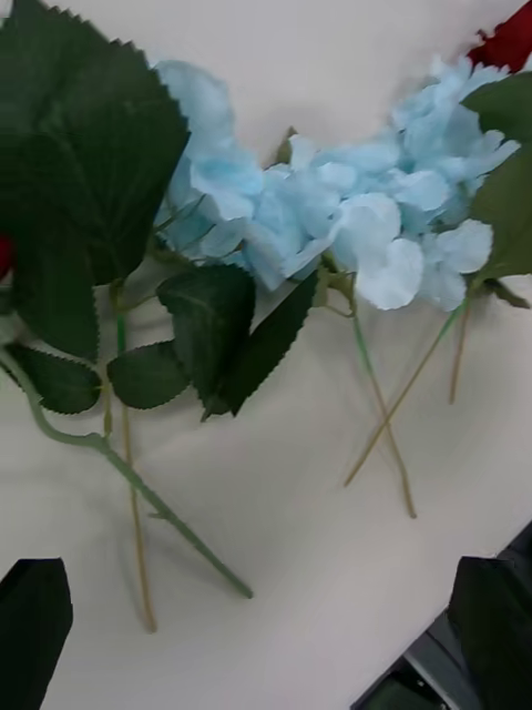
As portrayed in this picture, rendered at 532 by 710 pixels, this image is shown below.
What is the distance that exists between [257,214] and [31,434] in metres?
0.167

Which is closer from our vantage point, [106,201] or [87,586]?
[106,201]

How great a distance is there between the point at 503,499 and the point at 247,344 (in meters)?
0.388

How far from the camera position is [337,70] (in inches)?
12.77

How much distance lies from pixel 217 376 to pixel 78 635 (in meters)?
0.170

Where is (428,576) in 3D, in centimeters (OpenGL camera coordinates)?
(15.5, -20.8, -40.6)

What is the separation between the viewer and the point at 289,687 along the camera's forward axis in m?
0.326

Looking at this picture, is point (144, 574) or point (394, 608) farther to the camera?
point (394, 608)

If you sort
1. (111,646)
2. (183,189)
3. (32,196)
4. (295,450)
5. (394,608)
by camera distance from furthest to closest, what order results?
(394,608) → (295,450) → (111,646) → (183,189) → (32,196)

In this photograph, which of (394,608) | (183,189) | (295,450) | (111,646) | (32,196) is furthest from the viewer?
(394,608)

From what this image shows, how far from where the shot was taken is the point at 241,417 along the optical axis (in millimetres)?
294

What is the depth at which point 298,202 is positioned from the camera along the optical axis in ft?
0.768

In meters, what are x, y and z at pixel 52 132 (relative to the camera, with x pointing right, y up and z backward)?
(-0.071, 0.076, -0.146)

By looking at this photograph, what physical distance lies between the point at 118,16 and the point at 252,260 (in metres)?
0.158

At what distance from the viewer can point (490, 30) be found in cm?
42.0

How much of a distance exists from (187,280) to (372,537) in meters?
0.274

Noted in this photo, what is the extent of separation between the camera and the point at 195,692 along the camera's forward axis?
285mm

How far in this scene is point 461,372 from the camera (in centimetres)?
41.8

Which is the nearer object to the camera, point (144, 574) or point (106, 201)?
point (106, 201)

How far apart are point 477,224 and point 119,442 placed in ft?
0.857

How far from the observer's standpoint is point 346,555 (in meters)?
0.350

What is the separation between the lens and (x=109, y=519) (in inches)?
9.88

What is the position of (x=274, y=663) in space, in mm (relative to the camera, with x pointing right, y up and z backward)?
(8, -228, -318)
